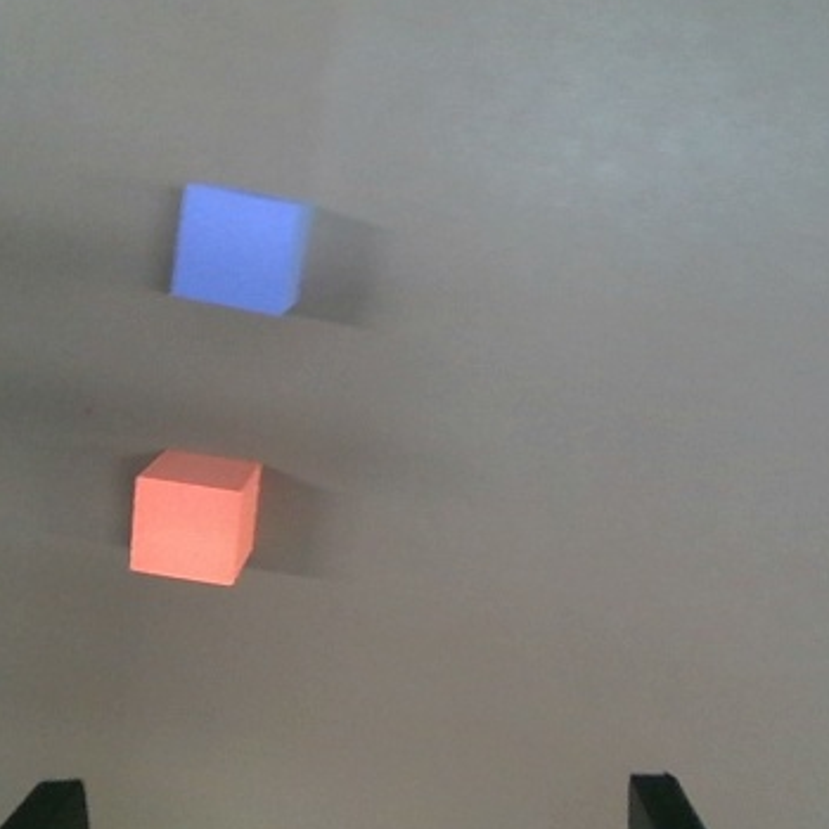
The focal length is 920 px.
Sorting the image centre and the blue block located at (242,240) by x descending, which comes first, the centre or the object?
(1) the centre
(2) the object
1
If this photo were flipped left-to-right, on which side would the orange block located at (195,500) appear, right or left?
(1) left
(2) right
2
